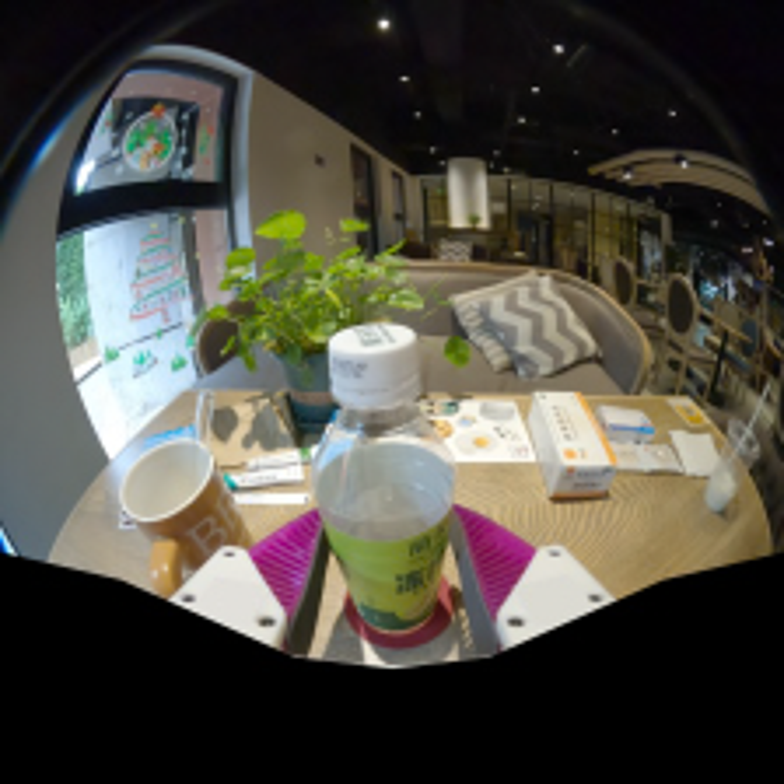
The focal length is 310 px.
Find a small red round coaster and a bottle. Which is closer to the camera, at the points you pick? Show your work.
Small red round coaster: at (442, 617), depth ≈ 19.0 cm
Bottle: at (383, 477), depth ≈ 9.6 cm
Compare the depths: 9.6 < 19.0
Closer to the camera: bottle
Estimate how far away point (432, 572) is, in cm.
13.4
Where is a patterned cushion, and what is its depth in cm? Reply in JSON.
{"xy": [544, 337], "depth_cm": 103.9}
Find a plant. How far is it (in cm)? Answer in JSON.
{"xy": [299, 299], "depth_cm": 33.2}
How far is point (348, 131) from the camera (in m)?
2.524
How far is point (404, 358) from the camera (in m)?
0.089
